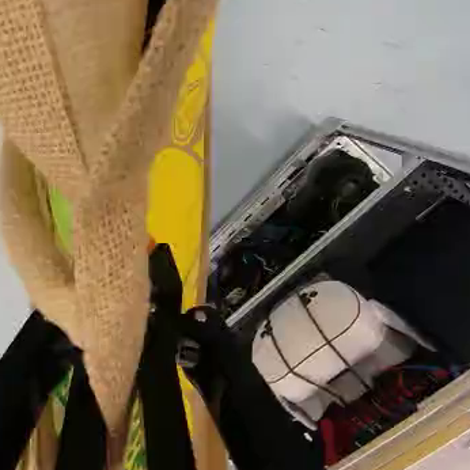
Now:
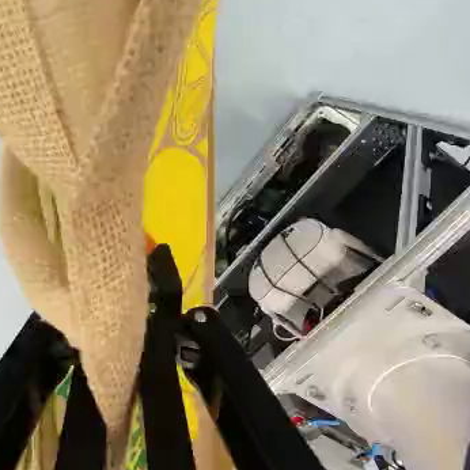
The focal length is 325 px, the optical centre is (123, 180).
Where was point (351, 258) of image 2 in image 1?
[391, 342]
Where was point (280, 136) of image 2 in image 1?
[288, 165]
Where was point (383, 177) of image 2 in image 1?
[428, 235]
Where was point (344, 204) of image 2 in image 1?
[374, 262]
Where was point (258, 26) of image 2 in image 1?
[275, 37]
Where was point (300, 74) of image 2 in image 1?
[316, 96]
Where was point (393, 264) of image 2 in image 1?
out of view
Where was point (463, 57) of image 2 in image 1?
out of view
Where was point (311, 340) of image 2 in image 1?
out of view
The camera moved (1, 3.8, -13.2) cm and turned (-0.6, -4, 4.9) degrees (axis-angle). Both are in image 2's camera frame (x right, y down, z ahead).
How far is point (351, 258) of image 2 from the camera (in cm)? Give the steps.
Match in image 1: (391, 342)
Lens distortion: too large to triangulate
Depth by eye ≈ 47.5 cm
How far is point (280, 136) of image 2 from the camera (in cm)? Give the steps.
Match in image 1: (288, 165)
Lens distortion: small
Without the rotation = (288, 165) rotated by (0.6, 4, -4.9) degrees = (316, 145)
Shift in x = 316 - 280 = 36 px
Pixels from centre = 316 - 123 = 193 px
Depth = (focal length · move right - pixels from centre · move ahead) / shift = (325 · 1 - 193 · (-13.2)) / 36 = (325 - (-2547.6)) / 36 = 2872.6 / 36 = 79.8 cm
